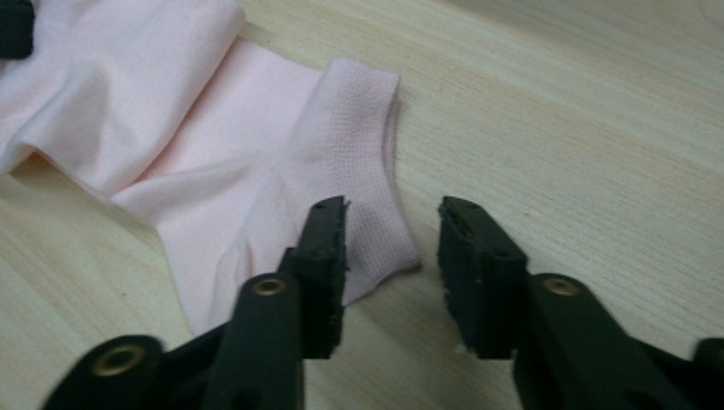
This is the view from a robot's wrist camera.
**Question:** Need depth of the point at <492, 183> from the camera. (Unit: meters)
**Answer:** 0.119 meters.

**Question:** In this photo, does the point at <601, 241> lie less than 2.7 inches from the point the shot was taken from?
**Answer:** No.

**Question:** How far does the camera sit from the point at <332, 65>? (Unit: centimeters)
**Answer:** 13.0 centimeters.

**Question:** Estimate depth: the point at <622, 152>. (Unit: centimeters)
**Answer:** 11.8 centimeters.

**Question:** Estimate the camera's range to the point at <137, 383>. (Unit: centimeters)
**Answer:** 5.0 centimeters.

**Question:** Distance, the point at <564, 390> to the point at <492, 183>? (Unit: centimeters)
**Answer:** 7.8 centimeters.

